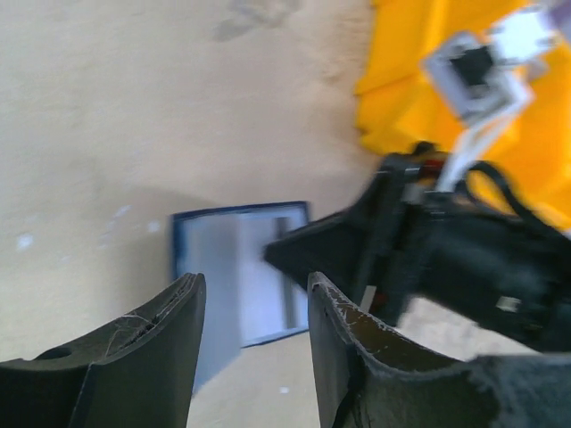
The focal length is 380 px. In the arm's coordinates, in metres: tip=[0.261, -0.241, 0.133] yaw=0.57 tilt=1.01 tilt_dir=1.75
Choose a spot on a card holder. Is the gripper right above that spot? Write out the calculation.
Card holder: at (235, 258)
Going straight down, the gripper lands at: (165, 266)
Gap right in the image ~ 0.047 m
Gap up in the image ~ 0.005 m
Image right, in the arm's axes = (cos(yaw), sin(yaw)) = (cos(0.57), sin(0.57)) = (0.842, 0.540)
Image up, in the arm's axes = (-sin(yaw), cos(yaw)) = (-0.540, 0.842)
Move = gap right * image right + gap up * image up = 0.047 * (0.842, 0.540) + 0.005 * (-0.540, 0.842) = (0.037, 0.030) m
Goal = tip + move = (0.261, -0.241) + (0.037, 0.030) = (0.298, -0.211) m
Distance to move = sqrt(0.037**2 + 0.030**2) = 0.048 m
Lined up (within 0.02 m)? 0.048 >= 0.02, so no
